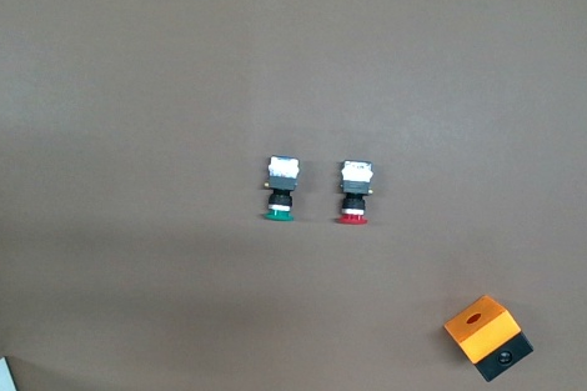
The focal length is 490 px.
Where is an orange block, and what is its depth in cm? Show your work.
Pixel: (485, 325)
Edge pixels: (460, 344), (506, 310)
Size in the image = √((506 − 460)² + (344 − 310)²) = 57 px
Actual size ≈ 7.0 cm
Depth = focal length × actual size / size in the image = 490 × 7.0 / 57 = 60.2 cm
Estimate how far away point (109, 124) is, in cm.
59.5
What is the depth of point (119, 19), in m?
0.572
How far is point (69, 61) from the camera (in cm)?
57.9
